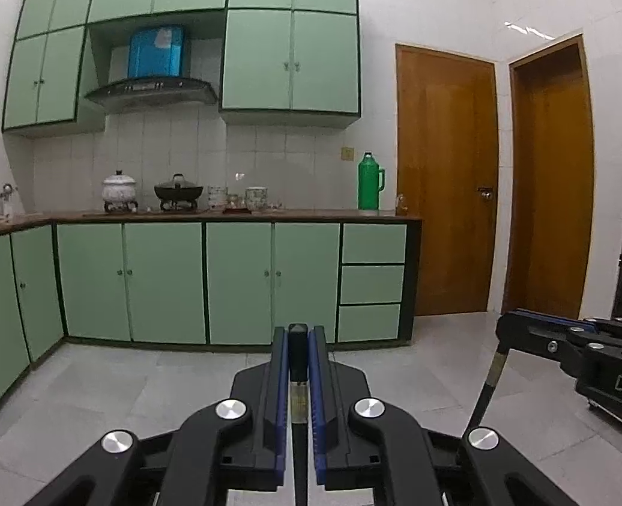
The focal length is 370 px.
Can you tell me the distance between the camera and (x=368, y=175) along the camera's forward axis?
79.25 inches

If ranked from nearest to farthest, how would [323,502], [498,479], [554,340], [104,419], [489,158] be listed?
[498,479] < [554,340] < [323,502] < [104,419] < [489,158]

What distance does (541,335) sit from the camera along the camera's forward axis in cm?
15.3

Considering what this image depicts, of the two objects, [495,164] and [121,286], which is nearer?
[121,286]

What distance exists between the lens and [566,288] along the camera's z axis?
2091mm

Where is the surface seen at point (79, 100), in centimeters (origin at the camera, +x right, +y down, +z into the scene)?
(-141.5, -92.8, 179.0)

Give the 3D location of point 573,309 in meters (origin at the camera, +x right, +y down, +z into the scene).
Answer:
(1.775, 0.395, 2.003)

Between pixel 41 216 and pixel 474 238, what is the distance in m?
3.108

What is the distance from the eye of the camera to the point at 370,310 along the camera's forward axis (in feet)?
6.864

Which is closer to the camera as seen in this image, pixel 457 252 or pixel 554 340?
pixel 554 340

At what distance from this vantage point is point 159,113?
2.253 metres

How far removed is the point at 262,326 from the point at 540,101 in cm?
258.0

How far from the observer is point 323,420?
0.080 meters

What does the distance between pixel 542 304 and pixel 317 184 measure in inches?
75.57

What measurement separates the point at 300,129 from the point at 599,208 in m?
2.007

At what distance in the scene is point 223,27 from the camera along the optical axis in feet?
6.582

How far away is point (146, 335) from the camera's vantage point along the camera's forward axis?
196.9 centimetres

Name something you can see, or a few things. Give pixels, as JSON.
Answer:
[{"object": "black chopstick", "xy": [300, 494]}]
